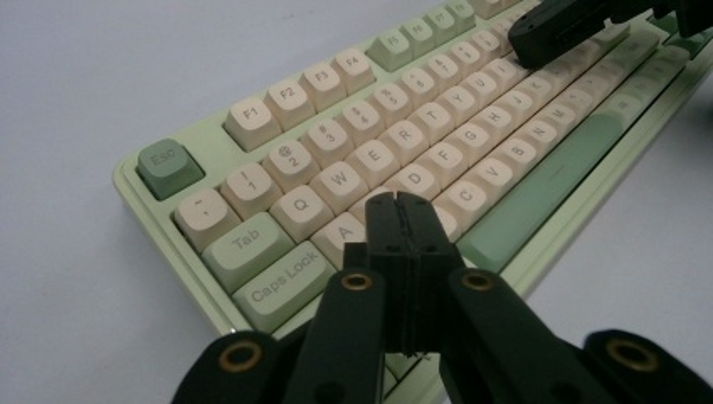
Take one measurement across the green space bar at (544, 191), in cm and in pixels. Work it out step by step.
True span ≈ 1.6 cm
Edge pixels: (528, 175), (557, 204)
Apparent span = √((557 − 528)² + (204 − 175)²) = 41 px
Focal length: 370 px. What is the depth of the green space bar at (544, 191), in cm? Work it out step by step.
Depth = focal length × true span ÷ apparent span = 370 × 1.6 ÷ 41 = 14.4 cm
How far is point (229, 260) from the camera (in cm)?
12.1
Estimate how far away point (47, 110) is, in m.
0.197
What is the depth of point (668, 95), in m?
0.203
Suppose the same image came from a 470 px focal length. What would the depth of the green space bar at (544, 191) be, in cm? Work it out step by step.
Depth = focal length × true span ÷ apparent span = 470 × 1.6 ÷ 41 = 18.3 cm
